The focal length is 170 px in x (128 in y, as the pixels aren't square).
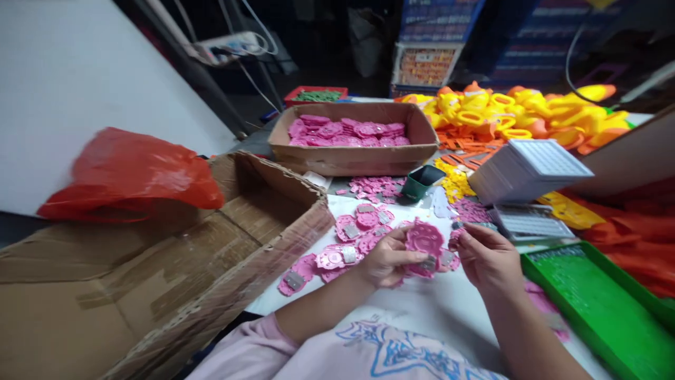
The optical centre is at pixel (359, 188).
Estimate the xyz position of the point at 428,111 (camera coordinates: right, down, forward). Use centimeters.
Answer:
(29.6, -44.2, 72.0)

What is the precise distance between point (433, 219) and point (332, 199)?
27.3 centimetres

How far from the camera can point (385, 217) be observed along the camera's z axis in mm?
410

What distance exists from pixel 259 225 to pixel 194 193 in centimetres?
16.5

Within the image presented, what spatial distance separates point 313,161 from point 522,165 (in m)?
0.456

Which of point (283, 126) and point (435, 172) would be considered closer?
point (435, 172)

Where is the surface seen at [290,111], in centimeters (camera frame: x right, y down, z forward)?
(-22.3, -32.5, 53.5)

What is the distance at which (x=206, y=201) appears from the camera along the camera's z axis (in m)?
0.313

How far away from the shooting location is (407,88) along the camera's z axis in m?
1.733

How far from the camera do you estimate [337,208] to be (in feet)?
1.460

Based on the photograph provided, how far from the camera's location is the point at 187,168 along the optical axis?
30.8 cm

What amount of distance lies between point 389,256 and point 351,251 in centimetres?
14.6

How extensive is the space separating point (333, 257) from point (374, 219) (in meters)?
0.136

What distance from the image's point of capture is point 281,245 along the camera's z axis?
0.836 feet

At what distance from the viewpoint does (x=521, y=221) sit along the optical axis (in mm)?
382

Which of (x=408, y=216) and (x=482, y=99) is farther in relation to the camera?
(x=482, y=99)

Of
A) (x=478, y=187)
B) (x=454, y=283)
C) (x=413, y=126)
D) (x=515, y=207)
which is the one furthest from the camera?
(x=413, y=126)

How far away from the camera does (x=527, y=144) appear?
0.361 metres

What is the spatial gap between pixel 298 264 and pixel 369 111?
62.2 cm

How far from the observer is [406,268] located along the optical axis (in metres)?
0.250

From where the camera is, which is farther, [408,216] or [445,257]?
[408,216]

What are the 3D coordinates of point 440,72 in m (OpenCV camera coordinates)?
(0.755, -1.443, 1.573)

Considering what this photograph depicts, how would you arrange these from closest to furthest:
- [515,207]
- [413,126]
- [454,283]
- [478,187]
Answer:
[454,283], [515,207], [478,187], [413,126]
